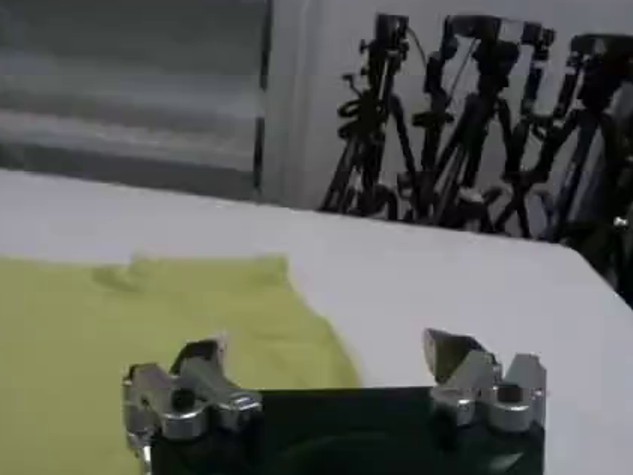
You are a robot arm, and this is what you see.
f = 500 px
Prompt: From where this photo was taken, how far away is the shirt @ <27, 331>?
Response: 0.376 m.

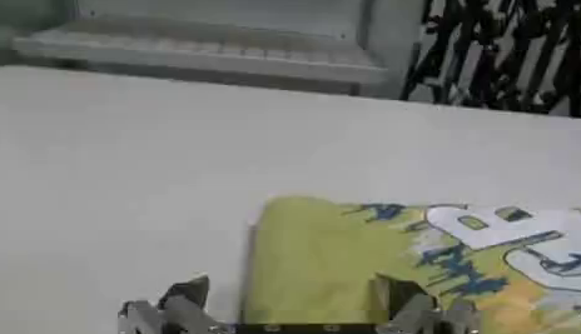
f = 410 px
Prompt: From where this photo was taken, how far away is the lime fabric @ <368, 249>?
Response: 0.268 m.

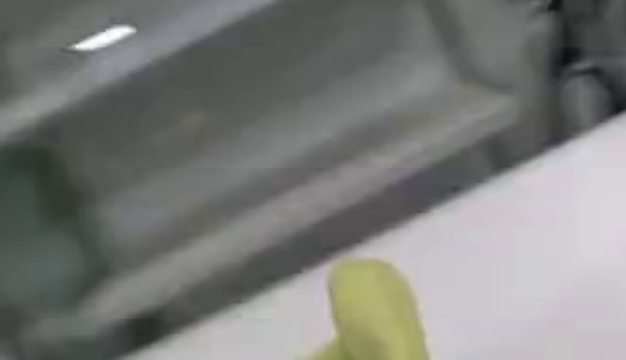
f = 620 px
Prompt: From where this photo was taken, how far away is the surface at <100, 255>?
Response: 1.420 m.

